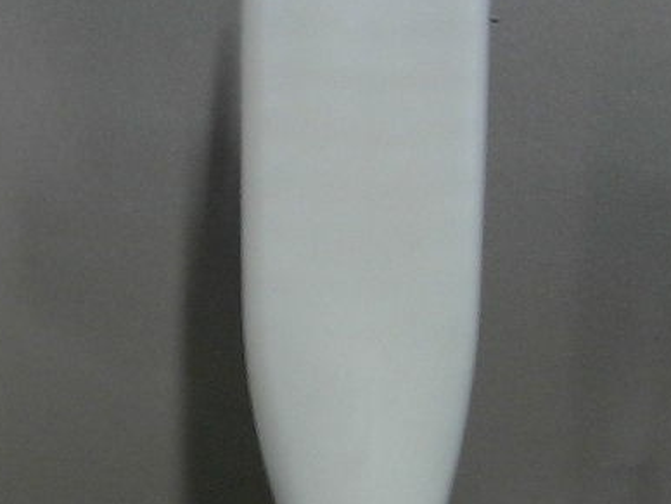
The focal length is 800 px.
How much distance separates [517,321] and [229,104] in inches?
4.47

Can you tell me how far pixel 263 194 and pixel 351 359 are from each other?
0.084ft

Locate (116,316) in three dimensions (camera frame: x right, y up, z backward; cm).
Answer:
(-7.1, -2.1, -25.5)

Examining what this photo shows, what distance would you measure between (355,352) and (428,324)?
0.035ft

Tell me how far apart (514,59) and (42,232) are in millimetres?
159

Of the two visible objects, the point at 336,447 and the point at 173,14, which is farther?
the point at 173,14

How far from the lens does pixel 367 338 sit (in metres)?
0.11

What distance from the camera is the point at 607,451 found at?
0.841 ft

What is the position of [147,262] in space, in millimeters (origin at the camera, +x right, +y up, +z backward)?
(-60, -3, -254)

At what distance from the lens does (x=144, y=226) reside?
9.98 inches

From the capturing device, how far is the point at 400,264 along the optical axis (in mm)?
109

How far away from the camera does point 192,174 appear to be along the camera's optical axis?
0.25 metres

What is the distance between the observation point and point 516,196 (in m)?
0.25

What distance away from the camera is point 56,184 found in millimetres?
253

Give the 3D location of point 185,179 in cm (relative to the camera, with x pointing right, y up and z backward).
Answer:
(-4.8, 2.3, -25.3)

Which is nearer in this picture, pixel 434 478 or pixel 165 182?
pixel 434 478

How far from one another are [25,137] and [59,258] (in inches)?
1.60

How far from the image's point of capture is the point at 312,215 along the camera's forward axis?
10.9cm

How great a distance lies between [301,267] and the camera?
0.359 ft

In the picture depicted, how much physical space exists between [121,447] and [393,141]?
18.5 centimetres
